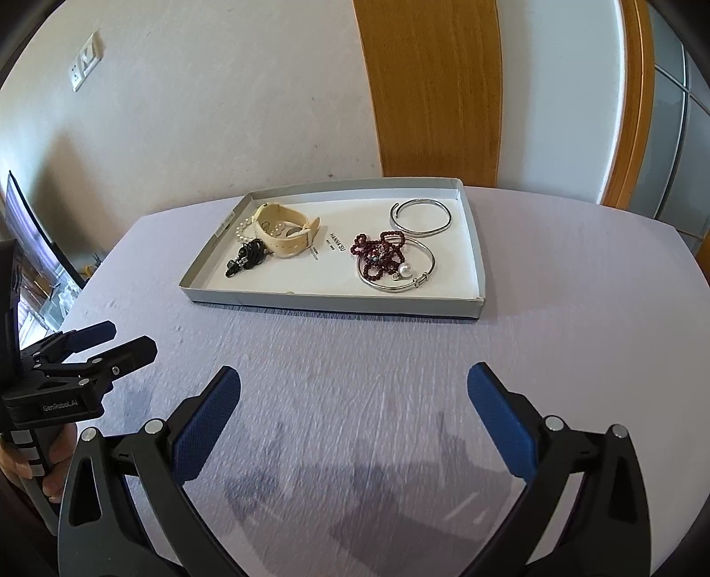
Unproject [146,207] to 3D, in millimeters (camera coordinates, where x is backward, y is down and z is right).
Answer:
(-520, -207, -515)

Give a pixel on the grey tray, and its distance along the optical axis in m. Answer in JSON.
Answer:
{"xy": [337, 303], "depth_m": 0.216}

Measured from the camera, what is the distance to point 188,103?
0.314 meters

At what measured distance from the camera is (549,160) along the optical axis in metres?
0.277

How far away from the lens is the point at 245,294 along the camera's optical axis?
0.232 meters

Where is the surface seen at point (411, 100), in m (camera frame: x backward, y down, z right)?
(-0.267, -0.229, 0.070)

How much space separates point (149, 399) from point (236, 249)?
0.207m

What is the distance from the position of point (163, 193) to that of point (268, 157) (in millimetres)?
303

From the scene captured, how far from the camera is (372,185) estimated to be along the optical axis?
32.9 centimetres

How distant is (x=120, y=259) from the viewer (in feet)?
1.322

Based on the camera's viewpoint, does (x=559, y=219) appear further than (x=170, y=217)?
No

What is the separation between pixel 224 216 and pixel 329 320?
0.938 ft

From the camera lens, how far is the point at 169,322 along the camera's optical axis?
26.1 centimetres

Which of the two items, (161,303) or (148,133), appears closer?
(161,303)

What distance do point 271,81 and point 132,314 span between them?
372 millimetres

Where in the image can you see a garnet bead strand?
(380,258)

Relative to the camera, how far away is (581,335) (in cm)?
17.0

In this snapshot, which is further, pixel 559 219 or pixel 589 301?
pixel 559 219

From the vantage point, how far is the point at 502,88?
8.74 inches
